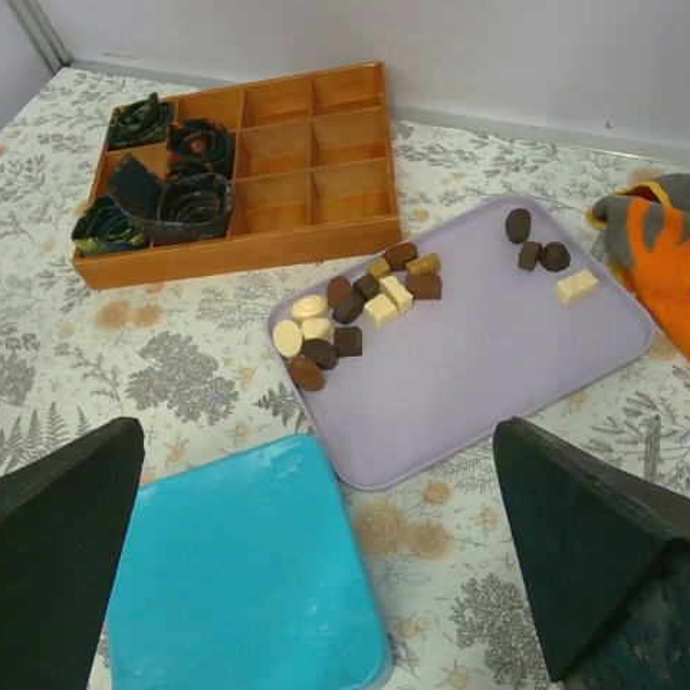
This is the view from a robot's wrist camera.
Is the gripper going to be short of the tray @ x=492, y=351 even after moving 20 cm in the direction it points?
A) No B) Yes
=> B) Yes
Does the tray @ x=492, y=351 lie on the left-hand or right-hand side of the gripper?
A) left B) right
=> B) right
